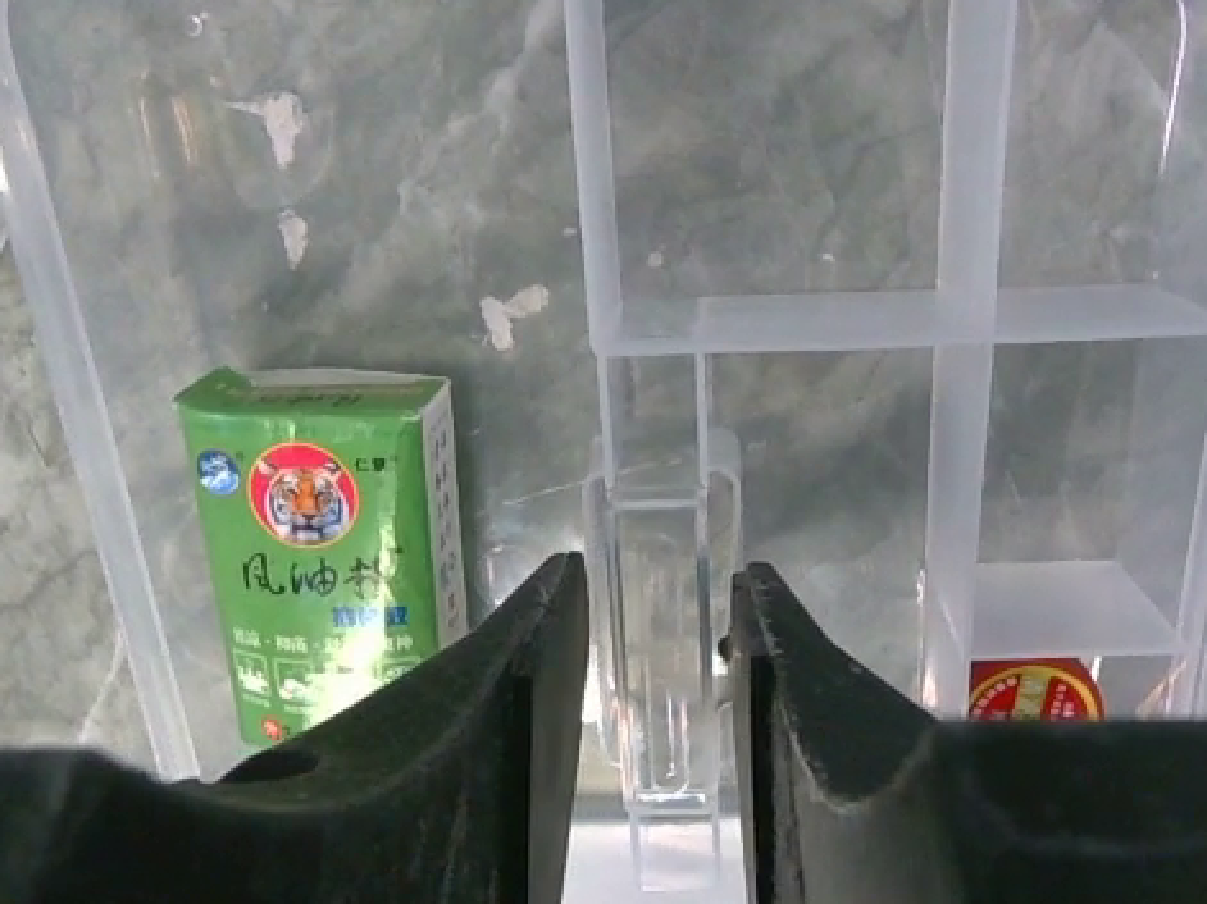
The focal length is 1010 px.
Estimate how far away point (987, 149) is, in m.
0.141
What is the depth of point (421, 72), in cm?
14.0
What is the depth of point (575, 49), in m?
0.138
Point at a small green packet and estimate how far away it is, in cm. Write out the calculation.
Pixel: (326, 464)
Endpoints: (208, 564), (456, 515)
Size in pixels = sqrt((456 - 208)^2 + (564 - 515)^2) = 253 px
Physical size: about 3.6 cm
Distance = focal length * physical size / size in pixels = 1010 * 3.6 / 253 = 14.4 cm
